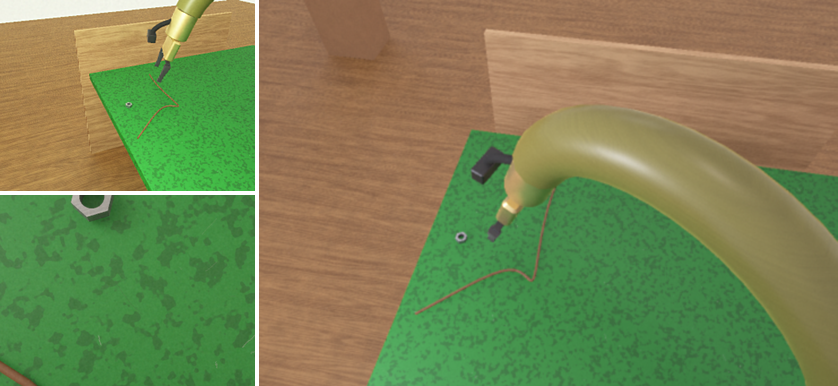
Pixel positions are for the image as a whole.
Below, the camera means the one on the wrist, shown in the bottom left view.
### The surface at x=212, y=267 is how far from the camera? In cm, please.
Around 21.7 cm.

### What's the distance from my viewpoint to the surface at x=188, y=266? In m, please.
Around 0.217 m.

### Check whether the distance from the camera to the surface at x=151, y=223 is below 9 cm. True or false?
False.

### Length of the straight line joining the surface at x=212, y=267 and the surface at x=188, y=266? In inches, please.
Around 0.5 in.

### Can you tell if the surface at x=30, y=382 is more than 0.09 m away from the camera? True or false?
True.

